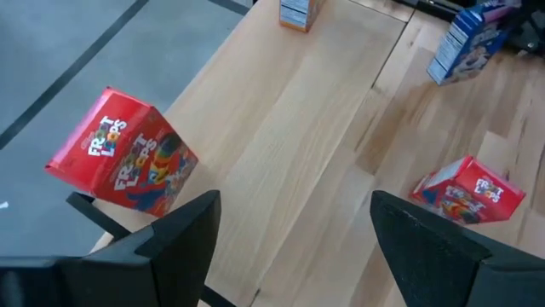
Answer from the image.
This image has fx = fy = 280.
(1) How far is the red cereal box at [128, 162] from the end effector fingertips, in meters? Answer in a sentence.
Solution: From the fingertips, the distance to the red cereal box at [128, 162] comes to 0.144 m.
